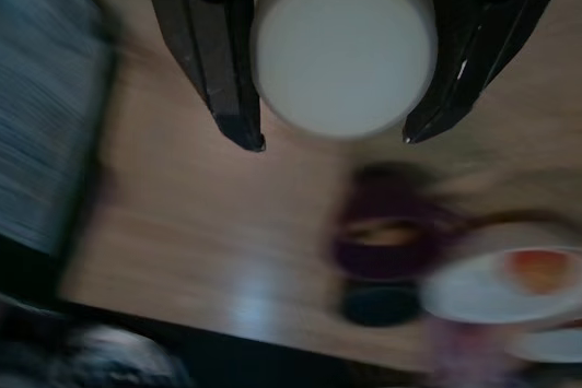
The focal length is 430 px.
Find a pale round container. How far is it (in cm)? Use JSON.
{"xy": [344, 42], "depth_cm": 7.3}
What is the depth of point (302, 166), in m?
0.358
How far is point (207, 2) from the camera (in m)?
0.064
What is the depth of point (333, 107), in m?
0.082
